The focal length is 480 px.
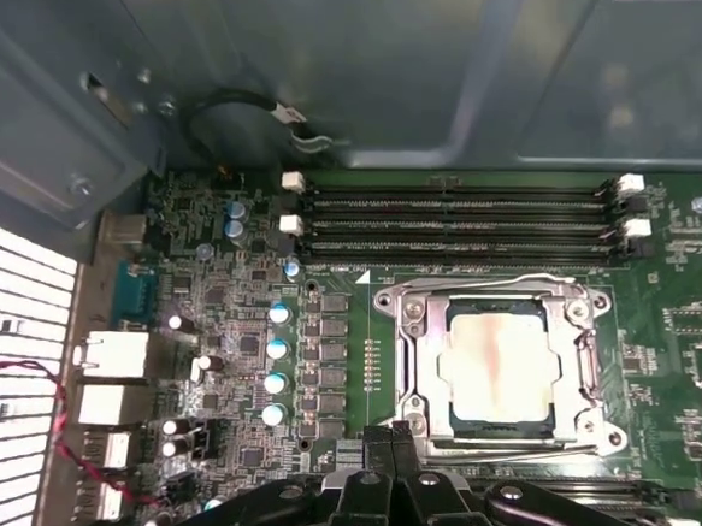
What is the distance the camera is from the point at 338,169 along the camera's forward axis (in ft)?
0.745

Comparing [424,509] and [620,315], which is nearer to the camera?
[424,509]

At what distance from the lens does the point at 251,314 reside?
0.210 meters

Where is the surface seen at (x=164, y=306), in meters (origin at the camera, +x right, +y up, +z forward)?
(-0.082, -0.019, 0.213)

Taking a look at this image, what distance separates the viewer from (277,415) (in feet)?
0.628

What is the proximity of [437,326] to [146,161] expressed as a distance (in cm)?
13.1

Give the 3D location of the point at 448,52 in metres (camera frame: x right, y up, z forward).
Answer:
(0.031, 0.068, 0.152)

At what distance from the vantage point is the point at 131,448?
188 millimetres

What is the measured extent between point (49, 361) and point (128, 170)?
0.235 ft

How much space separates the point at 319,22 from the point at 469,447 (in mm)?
164

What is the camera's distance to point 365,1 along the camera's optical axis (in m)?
0.134

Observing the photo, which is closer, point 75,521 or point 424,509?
point 424,509

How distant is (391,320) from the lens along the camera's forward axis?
0.679ft

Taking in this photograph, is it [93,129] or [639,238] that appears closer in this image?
[93,129]

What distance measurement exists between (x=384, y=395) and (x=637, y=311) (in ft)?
0.380

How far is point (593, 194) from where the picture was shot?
214 millimetres

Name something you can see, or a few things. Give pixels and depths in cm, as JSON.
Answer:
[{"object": "green circuit board", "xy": [677, 291], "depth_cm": 20.5}, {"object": "cpu", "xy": [496, 364], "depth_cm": 19.3}]

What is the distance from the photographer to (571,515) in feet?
0.324
